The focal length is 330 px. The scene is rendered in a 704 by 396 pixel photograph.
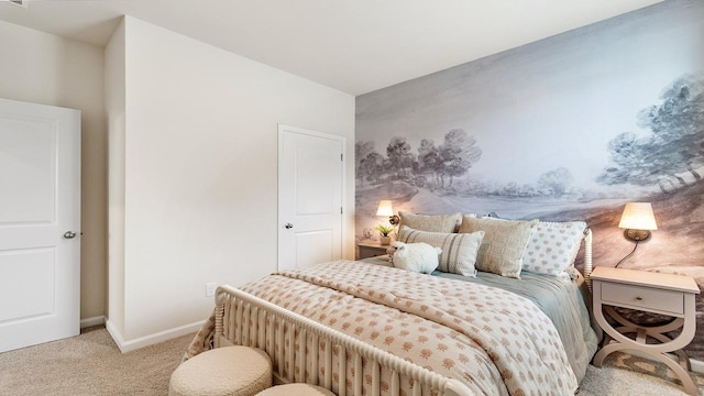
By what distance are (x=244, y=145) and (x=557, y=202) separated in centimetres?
288

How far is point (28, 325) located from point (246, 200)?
1.89 metres

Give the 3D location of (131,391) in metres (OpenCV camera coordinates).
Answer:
(-1.34, 1.17, 1.98)

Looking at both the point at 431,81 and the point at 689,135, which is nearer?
the point at 689,135

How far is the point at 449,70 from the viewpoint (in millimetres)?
3455

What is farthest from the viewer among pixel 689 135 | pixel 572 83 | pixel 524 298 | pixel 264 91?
pixel 264 91

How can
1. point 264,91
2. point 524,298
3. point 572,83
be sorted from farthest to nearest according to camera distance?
point 264,91, point 572,83, point 524,298

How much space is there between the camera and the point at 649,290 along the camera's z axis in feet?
6.72

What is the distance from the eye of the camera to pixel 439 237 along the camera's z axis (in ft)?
8.43

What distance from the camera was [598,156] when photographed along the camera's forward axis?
2568mm

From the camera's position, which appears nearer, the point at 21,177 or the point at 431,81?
the point at 21,177

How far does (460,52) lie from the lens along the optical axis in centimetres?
309

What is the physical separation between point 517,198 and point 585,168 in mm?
566

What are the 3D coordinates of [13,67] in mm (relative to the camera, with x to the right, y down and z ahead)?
(-2694, -1038, 2596)

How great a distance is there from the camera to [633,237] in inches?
95.1

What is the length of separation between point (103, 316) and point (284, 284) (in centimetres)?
228

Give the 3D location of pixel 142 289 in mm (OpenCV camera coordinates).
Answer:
(-1646, 722, 2561)

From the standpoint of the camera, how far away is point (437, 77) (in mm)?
3559

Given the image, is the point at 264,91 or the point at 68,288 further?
the point at 264,91

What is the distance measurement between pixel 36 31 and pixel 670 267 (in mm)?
5197

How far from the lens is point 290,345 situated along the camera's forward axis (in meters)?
1.53

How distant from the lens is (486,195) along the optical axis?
10.4 feet

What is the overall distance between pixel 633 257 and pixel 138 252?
3755mm
